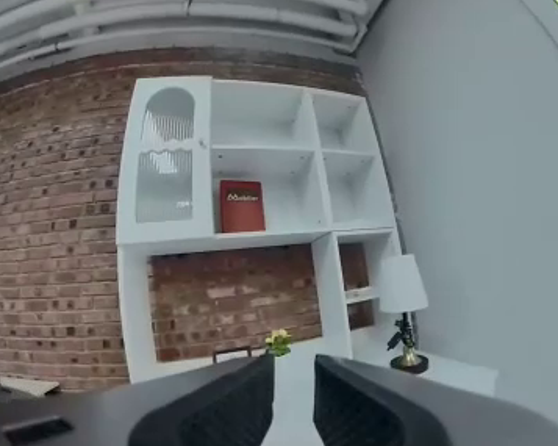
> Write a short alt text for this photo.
A white shelving unit holding a red book stands against a brick wall, seen from above a robot's dark gripper.
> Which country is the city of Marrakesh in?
Marrakesh is in Morocco.
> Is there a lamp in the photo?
Yes, there is.
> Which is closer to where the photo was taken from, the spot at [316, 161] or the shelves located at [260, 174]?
spot at [316, 161]
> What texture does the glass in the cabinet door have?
Vertical ribbing
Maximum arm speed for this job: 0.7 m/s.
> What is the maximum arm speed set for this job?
0.7 m/s
